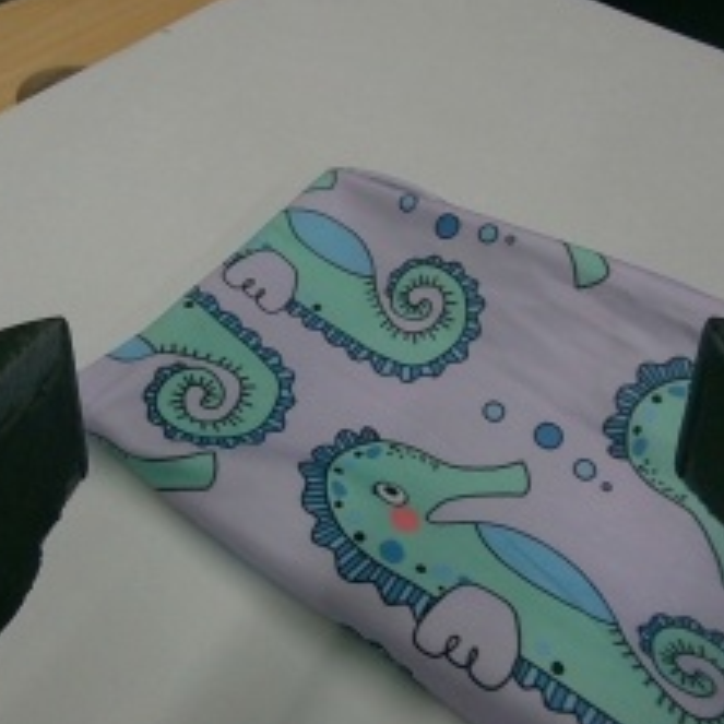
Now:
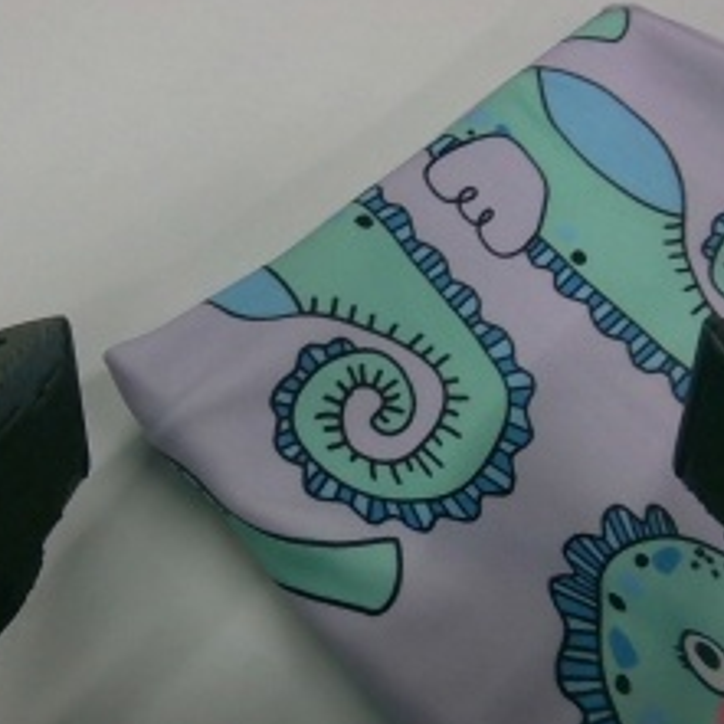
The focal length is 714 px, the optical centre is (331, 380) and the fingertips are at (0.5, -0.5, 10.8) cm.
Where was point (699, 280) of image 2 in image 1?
[384, 308]
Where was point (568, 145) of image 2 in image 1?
[308, 248]
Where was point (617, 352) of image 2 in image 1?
[341, 353]
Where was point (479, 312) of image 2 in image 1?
[260, 343]
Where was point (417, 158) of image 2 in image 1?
[219, 268]
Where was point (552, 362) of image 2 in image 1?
[304, 363]
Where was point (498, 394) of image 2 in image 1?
[273, 383]
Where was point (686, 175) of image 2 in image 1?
[373, 254]
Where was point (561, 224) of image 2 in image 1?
[306, 291]
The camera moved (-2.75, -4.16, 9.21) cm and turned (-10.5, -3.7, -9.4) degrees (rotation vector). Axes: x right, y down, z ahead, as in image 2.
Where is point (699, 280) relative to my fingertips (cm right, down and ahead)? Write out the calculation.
In image 1: (384, 308)
Lens distortion: small
Corrected for the turn = (384, 308) rotated by (10.5, 3.7, 9.4) degrees = (456, 185)
Shift in x = 456 − 699 = -243 px
Pixels from centre = 456 − 331 = 125 px
Depth = (focal length × move right − pixels from centre × move ahead) ÷ shift = (714 × (-2.75) − 125 × 9.21) ÷ (-243) = (-1963.5 − 1151.25) ÷ (-243) = -3114.75 ÷ (-243) = 12.8 cm
Right of the camera = (x − centre x) × depth ÷ focal length = (699 − 331) × 12.8 ÷ 714 = 6.6 cm
Down from the camera = (y − centre y) × depth ÷ focal length = (280 − 380) × 12.8 ÷ 714 = -1.8 cm
Offset = (right, down, depth) − fingertips = (6.6, -1.8, 12.8) − (0.5, -0.5, 10.8) = (6.1, -1.3, 2.0) cm
Between the fingers? no
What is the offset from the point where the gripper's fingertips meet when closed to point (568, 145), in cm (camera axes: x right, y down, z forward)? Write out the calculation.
In image 1: (308, 248)
Lens distortion: small
Corrected for the turn = (308, 248) rotated by (10.5, 3.7, 9.4) degrees = (388, 108)
Shift in x = 388 − 568 = -180 px
Pixels from centre = 388 − 331 = 57 px
Depth = (focal length × move right − pixels from centre × move ahead) ÷ shift = (714 × (-2.75) − 57 × 9.21) ÷ (-180) = (-1963.5 − 524.97) ÷ (-180) = -2488.47 ÷ (-180) = 13.8 cm
Right of the camera = (x − centre x) × depth ÷ focal length = (568 − 331) × 13.8 ÷ 714 = 4.6 cm
Down from the camera = (y − centre y) × depth ÷ focal length = (145 − 380) × 13.8 ÷ 714 = -4.5 cm
Offset = (right, down, depth) − fingertips = (4.6, -4.5, 13.8) − (0.5, -0.5, 10.8) = (4.1, -4.0, 3.0) cm
Between the fingers? no
